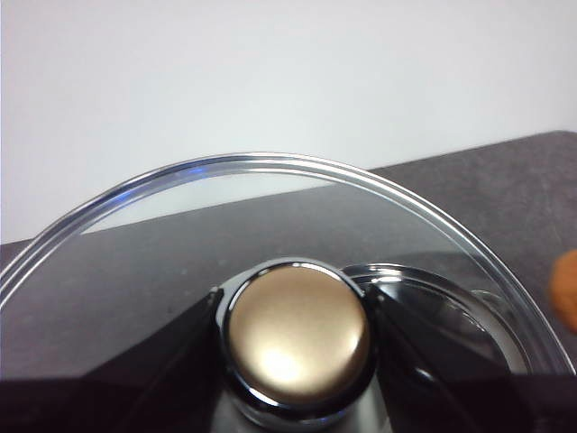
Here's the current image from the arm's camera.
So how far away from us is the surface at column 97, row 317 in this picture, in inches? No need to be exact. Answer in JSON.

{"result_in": 24}

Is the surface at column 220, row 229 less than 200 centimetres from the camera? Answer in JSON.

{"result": true}

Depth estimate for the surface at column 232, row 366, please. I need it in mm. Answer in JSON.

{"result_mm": 94}

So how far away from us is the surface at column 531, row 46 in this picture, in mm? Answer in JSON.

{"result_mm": 908}

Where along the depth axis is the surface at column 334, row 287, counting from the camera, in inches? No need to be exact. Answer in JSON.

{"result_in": 4}

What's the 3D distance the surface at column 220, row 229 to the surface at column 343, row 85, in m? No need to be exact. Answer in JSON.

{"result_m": 0.38}

